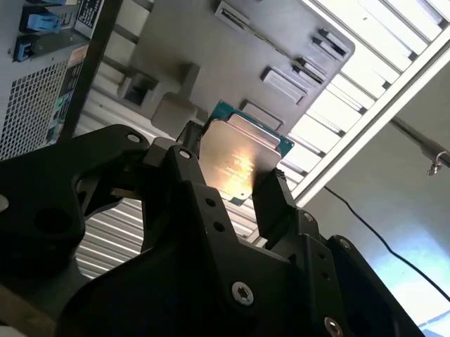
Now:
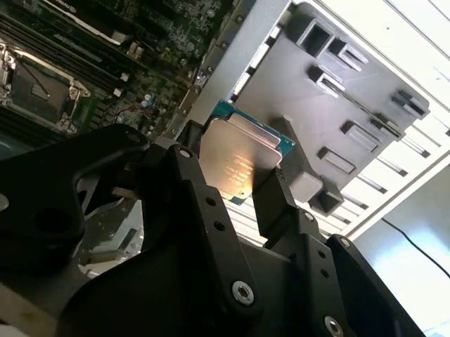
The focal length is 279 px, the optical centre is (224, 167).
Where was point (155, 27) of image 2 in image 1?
out of view
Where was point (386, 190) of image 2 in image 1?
[325, 154]
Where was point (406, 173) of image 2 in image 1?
[344, 133]
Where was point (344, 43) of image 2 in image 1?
out of view
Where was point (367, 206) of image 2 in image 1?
[307, 173]
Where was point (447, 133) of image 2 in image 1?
[384, 85]
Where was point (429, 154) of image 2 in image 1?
[366, 110]
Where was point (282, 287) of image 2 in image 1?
on the gripper
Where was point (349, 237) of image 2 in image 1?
hidden
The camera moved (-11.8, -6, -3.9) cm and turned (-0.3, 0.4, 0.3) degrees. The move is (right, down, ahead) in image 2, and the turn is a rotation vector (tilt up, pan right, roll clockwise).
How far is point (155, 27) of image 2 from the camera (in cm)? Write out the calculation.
In image 1: out of view, so can't triangulate
Estimated depth: about 29.3 cm
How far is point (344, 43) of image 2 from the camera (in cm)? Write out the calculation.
In image 1: out of view, so can't triangulate
Estimated depth: about 29.8 cm
